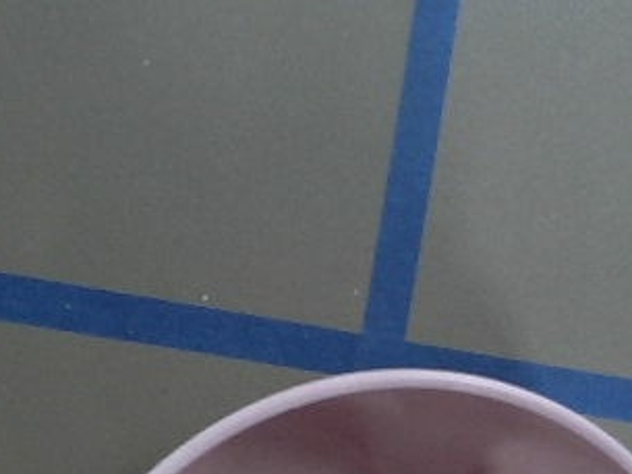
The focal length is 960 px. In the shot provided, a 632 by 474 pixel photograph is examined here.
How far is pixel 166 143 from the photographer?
209 millimetres

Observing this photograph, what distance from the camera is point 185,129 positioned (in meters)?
0.209

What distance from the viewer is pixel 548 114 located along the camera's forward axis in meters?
0.217

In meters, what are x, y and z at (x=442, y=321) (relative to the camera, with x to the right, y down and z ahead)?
(0.029, 0.019, 0.216)

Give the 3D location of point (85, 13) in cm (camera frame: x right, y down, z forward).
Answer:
(-4.8, -4.7, 20.7)

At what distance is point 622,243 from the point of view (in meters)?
0.219

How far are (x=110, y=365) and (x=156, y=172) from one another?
0.042 meters

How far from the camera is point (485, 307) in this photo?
8.52 inches

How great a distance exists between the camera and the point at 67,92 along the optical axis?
20.7 centimetres

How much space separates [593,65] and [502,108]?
24mm

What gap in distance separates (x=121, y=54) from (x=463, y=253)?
86 millimetres

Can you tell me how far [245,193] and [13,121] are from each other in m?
0.050

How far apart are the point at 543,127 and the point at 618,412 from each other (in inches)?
2.71

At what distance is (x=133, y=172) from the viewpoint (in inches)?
8.20

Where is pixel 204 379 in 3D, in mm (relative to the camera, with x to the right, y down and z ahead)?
(-24, 31, 210)

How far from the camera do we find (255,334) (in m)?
0.211

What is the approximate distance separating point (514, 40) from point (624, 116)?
31mm

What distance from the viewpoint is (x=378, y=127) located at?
213 mm

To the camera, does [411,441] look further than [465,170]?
No

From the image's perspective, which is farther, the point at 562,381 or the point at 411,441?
the point at 562,381

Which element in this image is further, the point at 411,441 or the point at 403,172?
the point at 403,172
